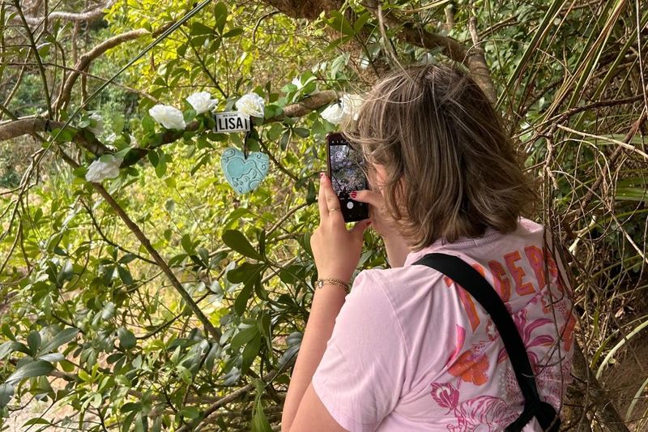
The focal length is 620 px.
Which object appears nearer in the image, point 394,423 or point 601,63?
point 394,423

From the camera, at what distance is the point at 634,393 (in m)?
1.61

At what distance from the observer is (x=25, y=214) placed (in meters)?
1.34

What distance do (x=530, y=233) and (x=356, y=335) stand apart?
273mm

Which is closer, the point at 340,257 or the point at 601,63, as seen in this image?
the point at 340,257

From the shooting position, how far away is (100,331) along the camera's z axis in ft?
4.16

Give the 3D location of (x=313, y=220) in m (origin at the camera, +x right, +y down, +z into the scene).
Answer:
(-0.02, 0.01, 1.54)

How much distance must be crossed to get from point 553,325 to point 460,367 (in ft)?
0.47

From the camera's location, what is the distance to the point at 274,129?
1.21 metres

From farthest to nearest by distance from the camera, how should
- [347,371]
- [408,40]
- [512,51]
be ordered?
[512,51]
[408,40]
[347,371]

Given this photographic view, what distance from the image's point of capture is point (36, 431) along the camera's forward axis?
3.76ft

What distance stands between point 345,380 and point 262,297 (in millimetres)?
456

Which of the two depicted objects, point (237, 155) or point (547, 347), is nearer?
point (547, 347)

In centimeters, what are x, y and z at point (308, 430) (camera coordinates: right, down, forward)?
(-2, 23, 66)

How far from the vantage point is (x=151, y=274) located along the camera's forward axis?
285 centimetres

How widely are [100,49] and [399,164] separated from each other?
3.63 ft

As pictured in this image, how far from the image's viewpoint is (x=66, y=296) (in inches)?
105

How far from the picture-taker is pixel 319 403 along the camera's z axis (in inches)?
25.8

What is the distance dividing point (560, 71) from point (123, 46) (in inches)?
89.0

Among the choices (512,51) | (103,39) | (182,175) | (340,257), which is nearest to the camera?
(340,257)

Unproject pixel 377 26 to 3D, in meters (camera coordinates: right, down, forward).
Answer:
(0.11, -0.37, 1.23)

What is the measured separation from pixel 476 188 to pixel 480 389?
230 mm

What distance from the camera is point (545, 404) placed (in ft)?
2.29
